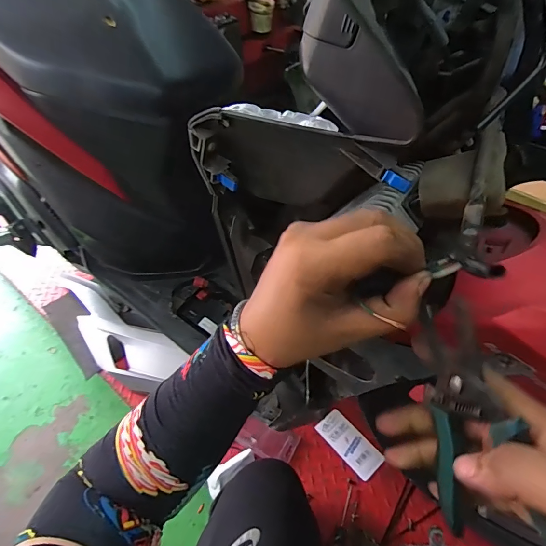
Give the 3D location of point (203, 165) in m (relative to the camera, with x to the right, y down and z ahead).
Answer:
(-0.054, -0.084, 0.295)

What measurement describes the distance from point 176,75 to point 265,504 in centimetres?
65.8

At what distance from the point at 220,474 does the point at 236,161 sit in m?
0.700

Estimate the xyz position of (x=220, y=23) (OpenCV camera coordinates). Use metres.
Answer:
(-0.257, -1.223, 1.840)

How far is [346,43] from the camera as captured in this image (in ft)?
0.719

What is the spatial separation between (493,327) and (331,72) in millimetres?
242

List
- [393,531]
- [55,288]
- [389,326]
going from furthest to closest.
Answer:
[55,288] → [393,531] → [389,326]

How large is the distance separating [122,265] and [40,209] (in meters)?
0.182

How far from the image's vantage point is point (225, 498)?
0.649 m

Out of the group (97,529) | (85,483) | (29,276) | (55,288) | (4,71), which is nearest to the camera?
(97,529)

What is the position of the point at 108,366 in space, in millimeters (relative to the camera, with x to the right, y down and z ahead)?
(-432, 246, 986)

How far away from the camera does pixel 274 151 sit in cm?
27.7

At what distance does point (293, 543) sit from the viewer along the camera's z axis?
21.30 inches

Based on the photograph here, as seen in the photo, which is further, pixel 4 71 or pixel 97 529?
pixel 4 71

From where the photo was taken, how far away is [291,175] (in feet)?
0.949

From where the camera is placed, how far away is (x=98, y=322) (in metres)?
1.011

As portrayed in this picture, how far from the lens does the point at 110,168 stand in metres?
0.684

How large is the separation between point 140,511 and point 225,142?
31.8 centimetres

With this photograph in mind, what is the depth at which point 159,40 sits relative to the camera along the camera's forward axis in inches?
21.77

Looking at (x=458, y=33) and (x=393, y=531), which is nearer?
(x=458, y=33)

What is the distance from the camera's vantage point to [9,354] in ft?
3.871

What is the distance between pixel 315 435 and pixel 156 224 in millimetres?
586

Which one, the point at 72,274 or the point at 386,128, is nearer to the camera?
the point at 386,128
